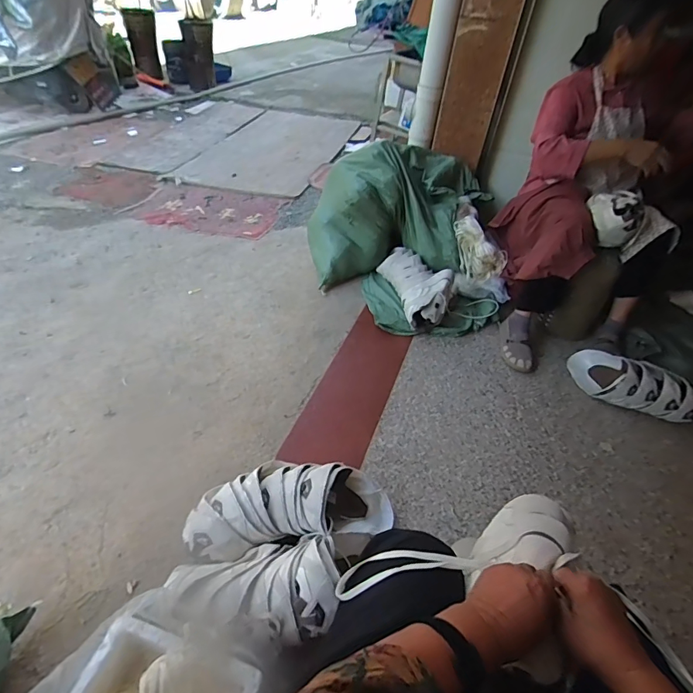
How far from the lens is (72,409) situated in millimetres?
1257

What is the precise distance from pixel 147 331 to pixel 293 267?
638 mm

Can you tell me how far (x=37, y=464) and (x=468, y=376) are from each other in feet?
4.119

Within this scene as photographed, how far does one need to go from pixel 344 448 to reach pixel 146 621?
578 millimetres

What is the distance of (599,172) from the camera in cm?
147.9

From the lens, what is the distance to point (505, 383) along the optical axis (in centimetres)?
135.2

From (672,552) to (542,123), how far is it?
1399 mm

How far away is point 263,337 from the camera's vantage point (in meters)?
1.504

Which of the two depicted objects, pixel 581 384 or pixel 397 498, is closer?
pixel 397 498

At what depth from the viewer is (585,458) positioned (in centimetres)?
118.4

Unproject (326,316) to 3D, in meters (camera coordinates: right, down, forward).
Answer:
(-0.072, -0.109, 1.560)

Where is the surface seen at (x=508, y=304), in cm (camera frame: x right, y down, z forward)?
(63.6, -16.5, 166.5)

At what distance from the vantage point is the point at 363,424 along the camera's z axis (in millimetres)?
1208

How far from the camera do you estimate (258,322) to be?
1569mm

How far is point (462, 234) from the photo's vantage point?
5.334ft

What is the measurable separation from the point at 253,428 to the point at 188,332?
1.802 feet

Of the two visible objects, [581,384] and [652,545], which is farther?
[581,384]

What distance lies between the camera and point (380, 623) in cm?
52.1

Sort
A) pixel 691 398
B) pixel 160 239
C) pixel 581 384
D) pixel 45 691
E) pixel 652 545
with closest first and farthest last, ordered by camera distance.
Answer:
pixel 45 691
pixel 652 545
pixel 691 398
pixel 581 384
pixel 160 239

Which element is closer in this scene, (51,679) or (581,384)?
(51,679)

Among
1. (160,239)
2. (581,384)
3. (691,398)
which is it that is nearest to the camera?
(691,398)

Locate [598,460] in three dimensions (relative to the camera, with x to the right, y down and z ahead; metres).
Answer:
(0.706, 0.319, 1.186)

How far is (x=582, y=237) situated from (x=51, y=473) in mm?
1665
